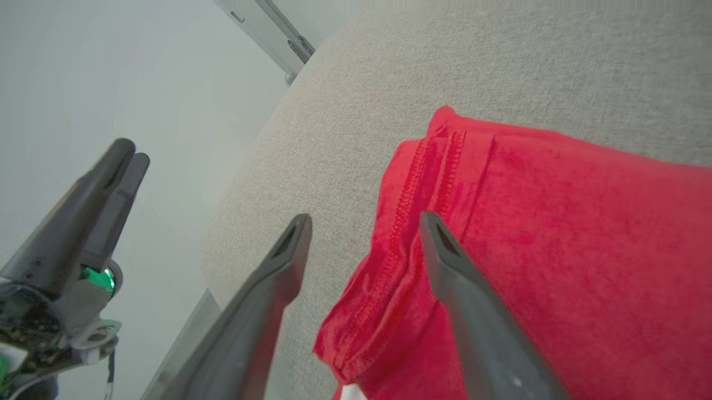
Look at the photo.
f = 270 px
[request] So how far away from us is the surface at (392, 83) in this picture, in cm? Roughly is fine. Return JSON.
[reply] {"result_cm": 27}
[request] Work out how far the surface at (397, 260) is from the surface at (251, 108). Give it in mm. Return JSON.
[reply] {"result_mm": 805}
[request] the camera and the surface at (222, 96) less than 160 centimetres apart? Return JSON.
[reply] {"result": true}
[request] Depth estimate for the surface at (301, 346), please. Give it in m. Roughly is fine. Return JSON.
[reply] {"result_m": 0.20}
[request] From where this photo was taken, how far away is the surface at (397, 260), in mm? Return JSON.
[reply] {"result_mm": 129}
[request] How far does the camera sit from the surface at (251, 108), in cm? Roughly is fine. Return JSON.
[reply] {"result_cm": 80}
